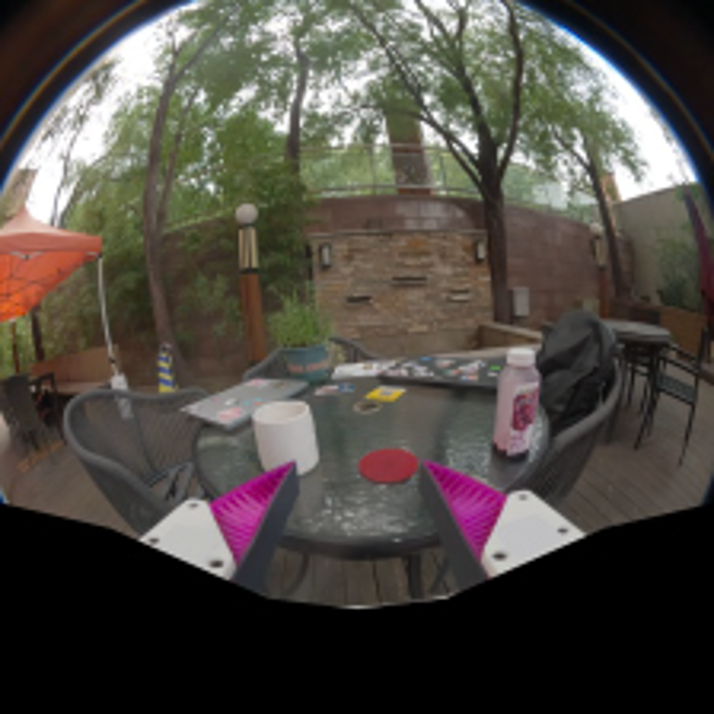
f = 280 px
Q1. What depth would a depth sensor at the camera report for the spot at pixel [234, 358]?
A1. 313 centimetres.

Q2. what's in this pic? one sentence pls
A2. A gripper with two magenta-lined fingers faces a glass-topped patio table holding several items, with trees and a stone wall behind it.

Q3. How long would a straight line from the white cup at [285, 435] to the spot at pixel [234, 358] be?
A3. 310 centimetres.

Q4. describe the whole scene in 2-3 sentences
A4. This is an outdoor patio with a wooden deck, dark tables and chairs, and an orange canopy off to the left. The nearest table has a white cup, a red disc, a bottle with a white cap, a potted plant and some sticker-covered flat items on it. Behind it are a brown wall with a stone-faced section and a lot of green trees.

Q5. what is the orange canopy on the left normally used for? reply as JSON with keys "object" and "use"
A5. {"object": "orange canopy", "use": "giving shade and shelter from sun or rain outdoors"}

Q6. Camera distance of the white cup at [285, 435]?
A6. 36 centimetres.

